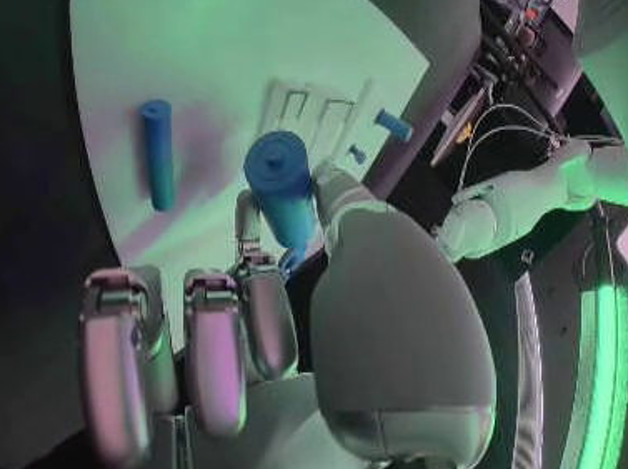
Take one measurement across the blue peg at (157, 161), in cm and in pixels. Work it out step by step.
True size ≈ 4.8 cm
Edge pixels: (154, 100), (160, 211)
Size in the image = √((160 - 154)² + (211 - 100)²) = 111 px
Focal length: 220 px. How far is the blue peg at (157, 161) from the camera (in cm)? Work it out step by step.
Depth = focal length · true size / size in the image = 220 · 4.8 / 111 = 9.5 cm
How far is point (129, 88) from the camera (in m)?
0.072
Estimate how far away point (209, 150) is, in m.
0.130
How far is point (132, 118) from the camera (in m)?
0.081
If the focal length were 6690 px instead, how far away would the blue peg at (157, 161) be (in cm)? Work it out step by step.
Depth = focal length · true size / size in the image = 6690 · 4.8 / 111 = 289.3 cm
